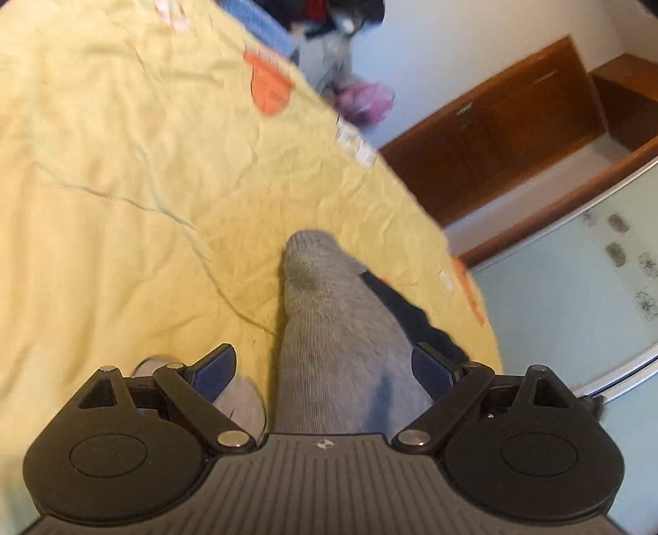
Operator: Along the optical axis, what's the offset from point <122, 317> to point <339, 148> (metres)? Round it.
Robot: About 0.28 m further away.
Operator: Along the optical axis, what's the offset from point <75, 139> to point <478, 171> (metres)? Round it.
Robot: About 1.95 m further away.
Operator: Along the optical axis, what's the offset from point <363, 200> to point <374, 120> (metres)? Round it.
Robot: About 1.35 m further away.
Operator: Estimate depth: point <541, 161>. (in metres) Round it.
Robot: Around 1.89 m.
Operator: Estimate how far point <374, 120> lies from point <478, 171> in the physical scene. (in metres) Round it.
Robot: It comes to 0.95 m.
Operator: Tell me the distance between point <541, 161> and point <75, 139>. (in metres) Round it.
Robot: 2.71 m
